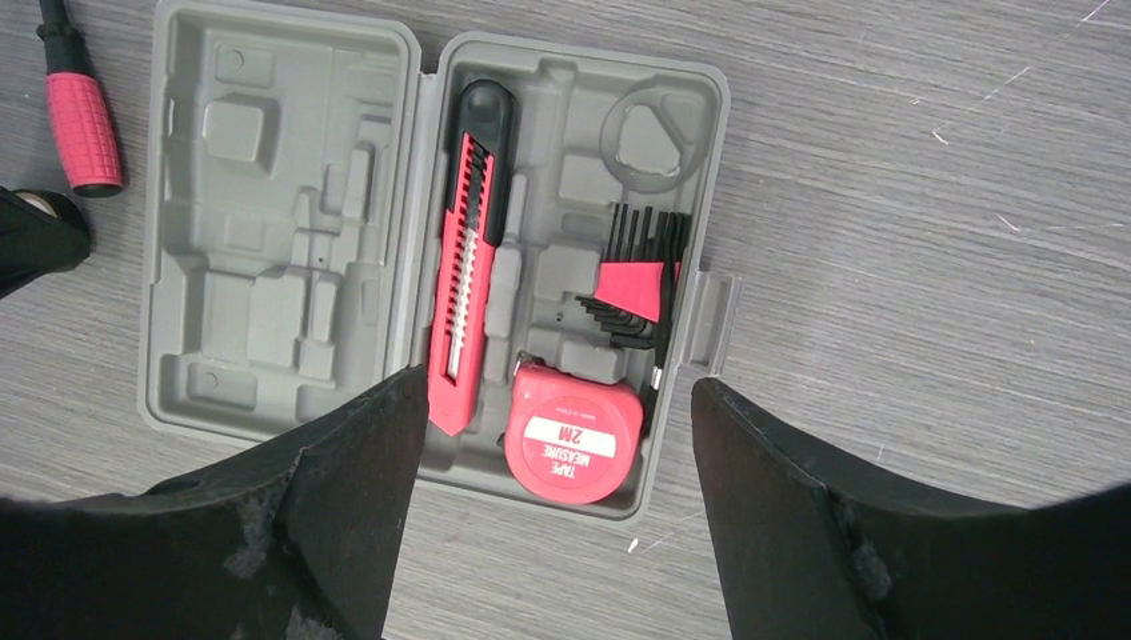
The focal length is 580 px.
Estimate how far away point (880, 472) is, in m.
0.086
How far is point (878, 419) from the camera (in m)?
0.266
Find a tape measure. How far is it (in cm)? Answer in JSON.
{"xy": [575, 423], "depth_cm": 25.4}
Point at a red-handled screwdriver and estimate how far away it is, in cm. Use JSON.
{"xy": [76, 103], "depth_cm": 26.7}
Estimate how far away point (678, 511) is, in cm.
28.3
